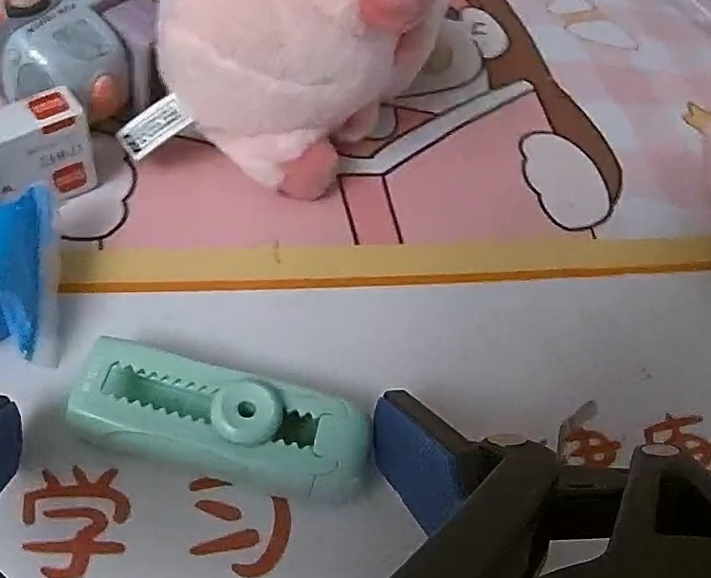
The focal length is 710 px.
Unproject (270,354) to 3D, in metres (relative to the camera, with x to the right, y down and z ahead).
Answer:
(-0.021, 0.017, 0.179)

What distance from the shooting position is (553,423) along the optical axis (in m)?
0.182

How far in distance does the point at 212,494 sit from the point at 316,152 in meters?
0.098

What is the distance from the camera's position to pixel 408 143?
9.22 inches

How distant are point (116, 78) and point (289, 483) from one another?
0.411ft

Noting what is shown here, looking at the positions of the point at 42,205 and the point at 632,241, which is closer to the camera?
the point at 42,205

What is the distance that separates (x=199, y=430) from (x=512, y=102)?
175 millimetres

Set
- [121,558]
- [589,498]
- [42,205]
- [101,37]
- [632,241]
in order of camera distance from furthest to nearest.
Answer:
1. [632,241]
2. [101,37]
3. [42,205]
4. [121,558]
5. [589,498]

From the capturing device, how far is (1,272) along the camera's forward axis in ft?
0.491

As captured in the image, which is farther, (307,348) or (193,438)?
(307,348)

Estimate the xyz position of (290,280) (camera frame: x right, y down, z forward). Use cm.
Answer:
(-1.8, -0.2, 19.3)

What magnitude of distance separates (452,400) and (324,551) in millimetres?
52

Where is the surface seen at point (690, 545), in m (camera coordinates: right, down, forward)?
(0.041, 0.030, 0.073)

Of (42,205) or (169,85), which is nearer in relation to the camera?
(42,205)

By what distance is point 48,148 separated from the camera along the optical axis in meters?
0.177

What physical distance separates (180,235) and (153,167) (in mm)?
29

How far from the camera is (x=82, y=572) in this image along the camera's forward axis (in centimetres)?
13.8

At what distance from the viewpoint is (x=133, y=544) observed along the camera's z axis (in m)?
0.144

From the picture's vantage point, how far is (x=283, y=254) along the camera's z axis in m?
0.198

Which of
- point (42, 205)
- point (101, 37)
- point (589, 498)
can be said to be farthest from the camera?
point (101, 37)

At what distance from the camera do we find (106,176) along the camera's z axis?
0.203 meters

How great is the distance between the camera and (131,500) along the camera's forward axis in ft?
0.493
